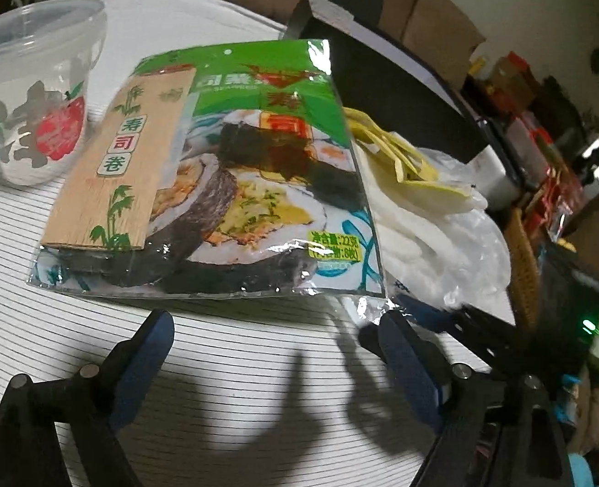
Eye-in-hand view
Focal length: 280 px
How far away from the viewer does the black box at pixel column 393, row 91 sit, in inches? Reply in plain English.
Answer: The range from the camera to the black box at pixel column 393, row 91 is 11.7 inches.
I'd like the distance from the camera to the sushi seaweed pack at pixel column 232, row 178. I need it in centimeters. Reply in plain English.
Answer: The sushi seaweed pack at pixel column 232, row 178 sits 15.9 centimeters from the camera.
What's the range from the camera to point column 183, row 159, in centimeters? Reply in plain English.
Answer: From where the picture was taken, point column 183, row 159 is about 16.6 centimeters away.
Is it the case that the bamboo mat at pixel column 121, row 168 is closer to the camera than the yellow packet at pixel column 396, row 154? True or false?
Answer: True.
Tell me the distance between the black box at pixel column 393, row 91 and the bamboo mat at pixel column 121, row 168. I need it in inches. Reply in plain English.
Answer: The direct distance between the black box at pixel column 393, row 91 and the bamboo mat at pixel column 121, row 168 works out to 12.1 inches.
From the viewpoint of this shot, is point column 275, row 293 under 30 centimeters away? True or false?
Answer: True.
